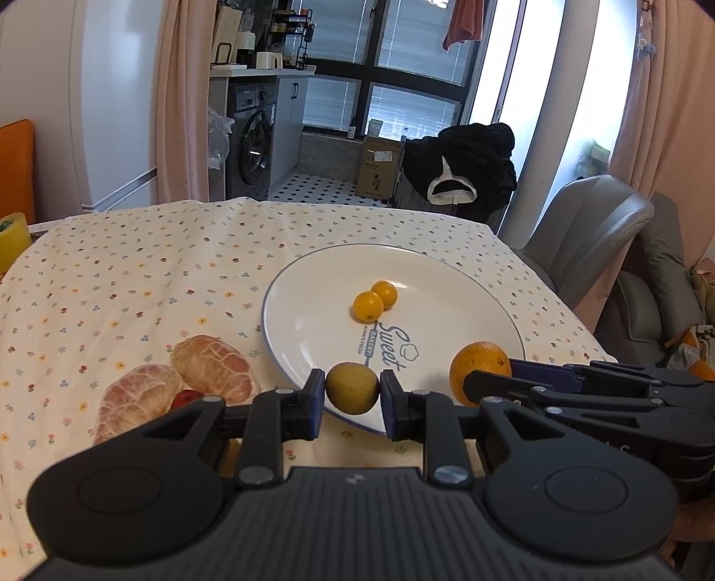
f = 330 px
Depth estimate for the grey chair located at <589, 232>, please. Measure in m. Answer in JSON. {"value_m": 0.888}
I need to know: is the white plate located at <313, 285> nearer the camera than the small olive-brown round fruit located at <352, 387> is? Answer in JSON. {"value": false}
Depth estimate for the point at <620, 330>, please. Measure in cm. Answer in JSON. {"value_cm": 99.4}
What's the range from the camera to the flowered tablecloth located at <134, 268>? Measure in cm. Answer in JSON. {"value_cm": 29.4}
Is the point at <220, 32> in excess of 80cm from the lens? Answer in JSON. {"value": true}
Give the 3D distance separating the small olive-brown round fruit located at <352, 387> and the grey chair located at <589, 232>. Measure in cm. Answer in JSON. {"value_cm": 111.7}
